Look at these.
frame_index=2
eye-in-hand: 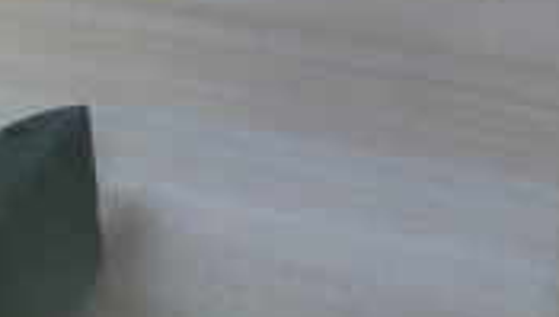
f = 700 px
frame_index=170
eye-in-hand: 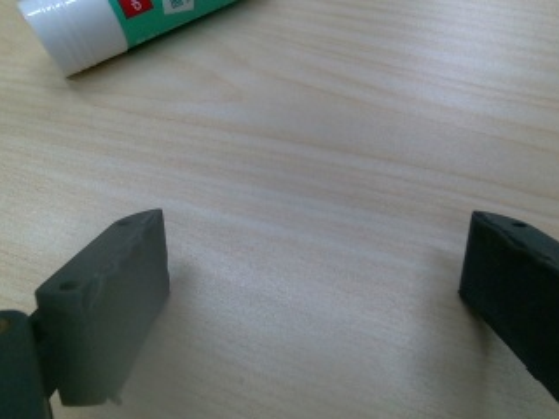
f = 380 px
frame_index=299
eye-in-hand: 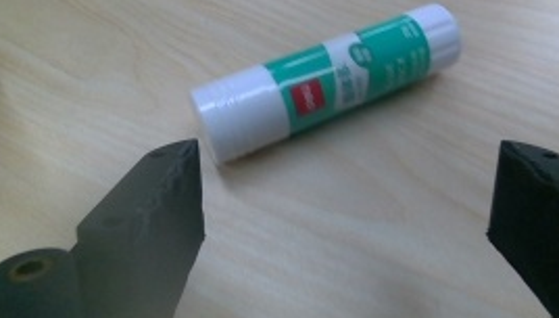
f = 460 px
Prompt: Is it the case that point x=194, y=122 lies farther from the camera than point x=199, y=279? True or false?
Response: true

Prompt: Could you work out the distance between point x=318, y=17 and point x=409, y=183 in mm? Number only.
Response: 84

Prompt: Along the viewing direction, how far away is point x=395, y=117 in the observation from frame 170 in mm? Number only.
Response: 134

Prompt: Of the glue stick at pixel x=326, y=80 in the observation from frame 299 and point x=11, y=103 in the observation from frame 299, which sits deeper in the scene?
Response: point x=11, y=103 in the observation from frame 299

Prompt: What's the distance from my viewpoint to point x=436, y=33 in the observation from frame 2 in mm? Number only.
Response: 121

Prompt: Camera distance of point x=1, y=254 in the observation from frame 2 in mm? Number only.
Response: 69

